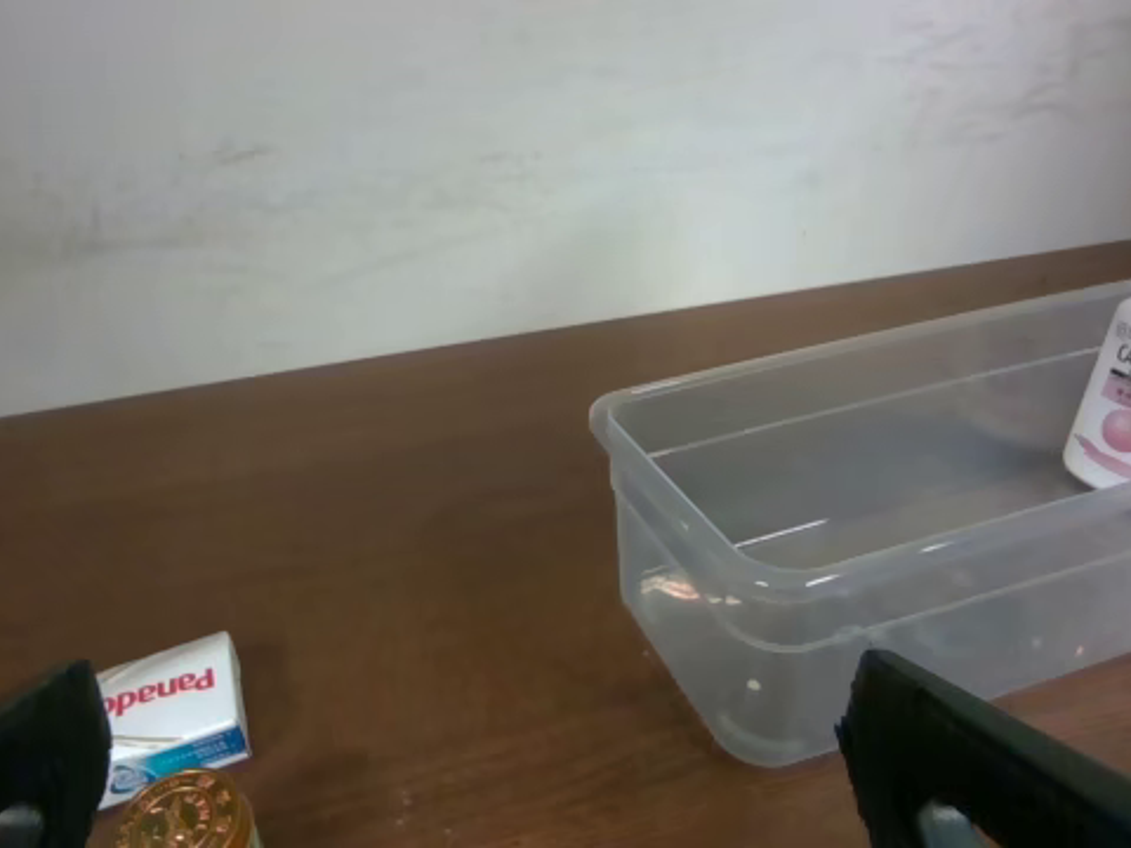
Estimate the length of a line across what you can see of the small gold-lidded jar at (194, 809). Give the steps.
Actual span ≈ 3.7 cm
Edges: (128, 809), (248, 809)
Span in pixels = 248 − 128 = 120 px
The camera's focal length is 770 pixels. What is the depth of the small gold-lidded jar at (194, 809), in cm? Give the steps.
Distance from the camera = focal length × actual span / span in pixels = 770 × 3.7 / 120 = 23.7 cm
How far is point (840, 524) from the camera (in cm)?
38.3
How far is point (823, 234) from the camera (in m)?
0.659
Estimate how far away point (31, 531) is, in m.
0.450
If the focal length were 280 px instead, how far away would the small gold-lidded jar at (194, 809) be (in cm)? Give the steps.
Distance from the camera = focal length × actual span / span in pixels = 280 × 3.7 / 120 = 8.6 cm
